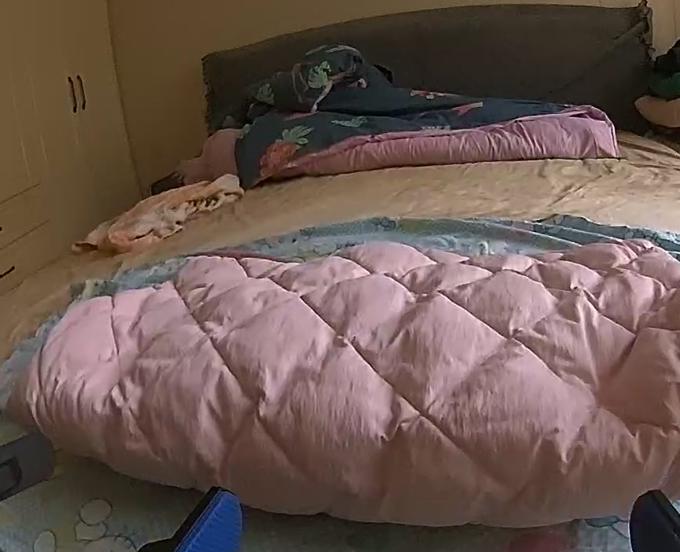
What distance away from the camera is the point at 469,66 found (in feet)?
6.432

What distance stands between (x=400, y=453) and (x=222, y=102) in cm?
240.5

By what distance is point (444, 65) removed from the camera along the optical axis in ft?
6.538

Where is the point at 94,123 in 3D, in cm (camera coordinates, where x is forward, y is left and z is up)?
(257.8, 151.9, 97.2)

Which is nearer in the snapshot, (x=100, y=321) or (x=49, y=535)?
(x=49, y=535)

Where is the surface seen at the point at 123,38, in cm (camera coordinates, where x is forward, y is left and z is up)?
(259.2, 142.7, 153.7)

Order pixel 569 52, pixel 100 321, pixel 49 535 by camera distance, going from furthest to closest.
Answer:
pixel 569 52
pixel 100 321
pixel 49 535

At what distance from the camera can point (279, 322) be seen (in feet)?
1.041

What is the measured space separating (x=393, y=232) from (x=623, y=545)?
626 millimetres

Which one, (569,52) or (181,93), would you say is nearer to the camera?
(569,52)

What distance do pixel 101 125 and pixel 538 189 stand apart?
264.3 centimetres

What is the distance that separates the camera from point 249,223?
44.20 inches

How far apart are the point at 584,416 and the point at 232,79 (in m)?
2.437

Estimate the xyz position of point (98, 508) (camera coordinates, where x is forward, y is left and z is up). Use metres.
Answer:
(0.320, 0.203, -0.170)

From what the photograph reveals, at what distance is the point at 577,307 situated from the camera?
289 mm

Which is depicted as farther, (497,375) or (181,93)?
(181,93)

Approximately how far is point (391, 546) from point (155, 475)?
158mm

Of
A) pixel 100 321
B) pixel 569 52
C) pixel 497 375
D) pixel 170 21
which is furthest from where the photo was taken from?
pixel 170 21

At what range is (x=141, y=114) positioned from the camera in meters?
2.757

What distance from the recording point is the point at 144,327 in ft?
1.248

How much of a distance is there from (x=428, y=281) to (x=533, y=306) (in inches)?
3.29

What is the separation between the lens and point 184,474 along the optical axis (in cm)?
26.8

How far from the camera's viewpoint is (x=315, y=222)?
985mm
